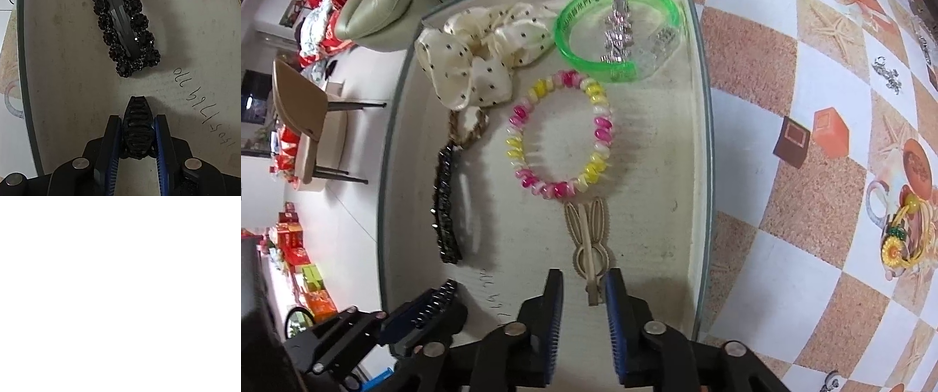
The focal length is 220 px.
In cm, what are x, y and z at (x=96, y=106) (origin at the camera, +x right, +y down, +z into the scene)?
(-1.5, 0.6, 13.6)

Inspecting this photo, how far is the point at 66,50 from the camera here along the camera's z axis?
13.7 cm

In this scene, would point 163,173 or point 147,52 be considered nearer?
point 163,173

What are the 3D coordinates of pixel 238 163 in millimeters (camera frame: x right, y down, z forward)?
(80, 49, 132)

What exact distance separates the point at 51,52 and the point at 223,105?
11.7 centimetres

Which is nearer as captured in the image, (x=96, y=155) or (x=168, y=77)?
(x=96, y=155)

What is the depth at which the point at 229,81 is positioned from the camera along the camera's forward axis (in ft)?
0.426

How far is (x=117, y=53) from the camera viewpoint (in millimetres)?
125

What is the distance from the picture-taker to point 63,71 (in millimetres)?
137

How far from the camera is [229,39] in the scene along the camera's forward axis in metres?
0.129

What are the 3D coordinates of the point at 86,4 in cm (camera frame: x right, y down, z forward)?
(-2.3, -6.1, 13.5)

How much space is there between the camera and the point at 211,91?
0.131m

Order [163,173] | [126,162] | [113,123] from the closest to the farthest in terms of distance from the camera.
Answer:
1. [163,173]
2. [113,123]
3. [126,162]

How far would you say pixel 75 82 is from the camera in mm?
137

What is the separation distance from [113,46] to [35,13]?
56 mm

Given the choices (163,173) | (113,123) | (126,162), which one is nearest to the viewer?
(163,173)

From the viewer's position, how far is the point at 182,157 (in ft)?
0.295

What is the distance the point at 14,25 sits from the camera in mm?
144

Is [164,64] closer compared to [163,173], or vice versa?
[163,173]

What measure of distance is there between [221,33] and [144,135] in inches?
3.27

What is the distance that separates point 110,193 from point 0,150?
109 millimetres

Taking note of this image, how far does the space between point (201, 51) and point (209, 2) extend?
35mm
